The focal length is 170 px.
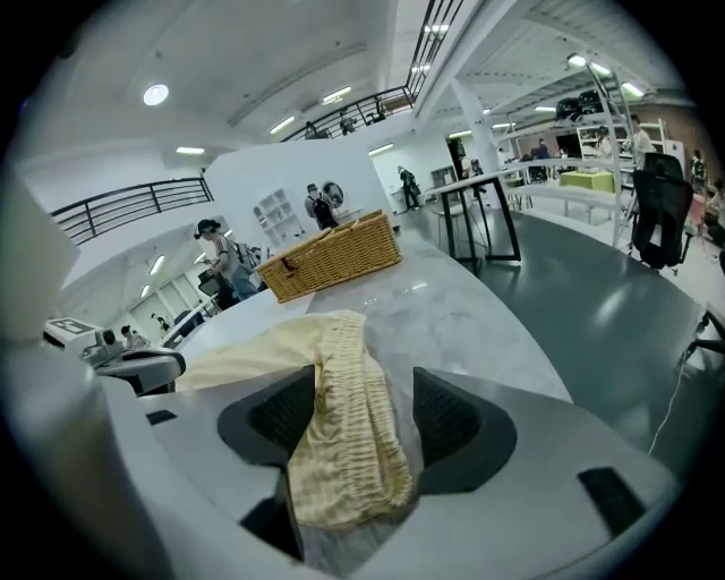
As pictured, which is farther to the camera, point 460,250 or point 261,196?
point 261,196

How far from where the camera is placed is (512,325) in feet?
0.411

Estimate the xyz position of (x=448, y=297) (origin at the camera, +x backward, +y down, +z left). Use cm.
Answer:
(-18.8, 1.3, -9.9)

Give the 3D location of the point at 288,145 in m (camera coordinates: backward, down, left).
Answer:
(-2.915, -3.059, 1.627)

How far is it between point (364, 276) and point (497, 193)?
1.447 metres

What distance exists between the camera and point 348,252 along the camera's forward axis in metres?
0.316

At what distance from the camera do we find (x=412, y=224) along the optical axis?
3.618 metres

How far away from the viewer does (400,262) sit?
0.314 m

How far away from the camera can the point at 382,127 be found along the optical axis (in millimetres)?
3849

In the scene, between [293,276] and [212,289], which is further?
[212,289]

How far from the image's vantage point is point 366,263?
0.324 meters

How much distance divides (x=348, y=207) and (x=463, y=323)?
3.859 m

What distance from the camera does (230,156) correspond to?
2.926 metres

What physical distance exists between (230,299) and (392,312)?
338.2 cm

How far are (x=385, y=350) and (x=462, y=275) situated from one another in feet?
0.465

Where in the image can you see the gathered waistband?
(340, 397)

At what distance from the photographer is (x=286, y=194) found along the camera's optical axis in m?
3.335

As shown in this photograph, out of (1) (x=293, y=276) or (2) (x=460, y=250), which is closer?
(1) (x=293, y=276)
